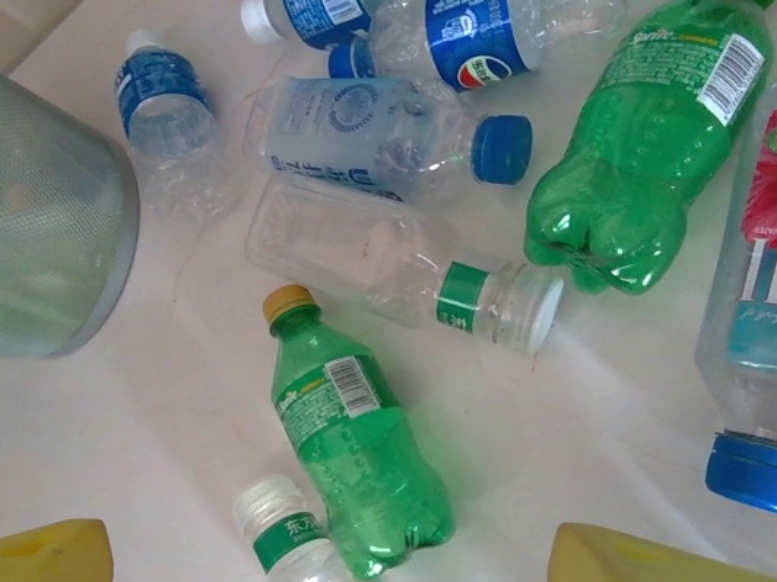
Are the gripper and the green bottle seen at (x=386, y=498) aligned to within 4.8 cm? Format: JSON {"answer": false}
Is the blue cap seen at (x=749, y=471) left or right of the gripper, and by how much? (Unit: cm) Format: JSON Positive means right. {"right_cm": 15.0}
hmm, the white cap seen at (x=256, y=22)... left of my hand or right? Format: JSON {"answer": "left"}
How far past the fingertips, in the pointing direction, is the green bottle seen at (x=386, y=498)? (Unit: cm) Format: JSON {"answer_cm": 13.5}
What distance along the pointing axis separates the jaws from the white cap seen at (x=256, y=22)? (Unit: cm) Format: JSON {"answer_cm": 35.0}
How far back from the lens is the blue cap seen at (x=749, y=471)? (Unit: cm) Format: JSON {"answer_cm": 20.2}
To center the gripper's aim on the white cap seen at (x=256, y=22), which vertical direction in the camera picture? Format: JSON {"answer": "up"}
